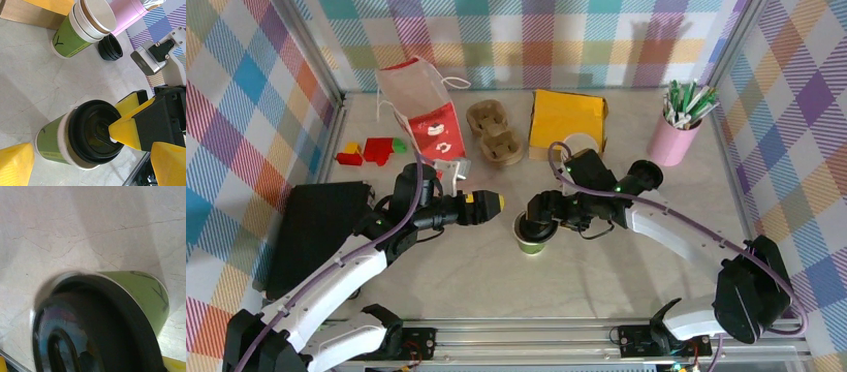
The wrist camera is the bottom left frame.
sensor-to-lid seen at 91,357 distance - 8 centimeters
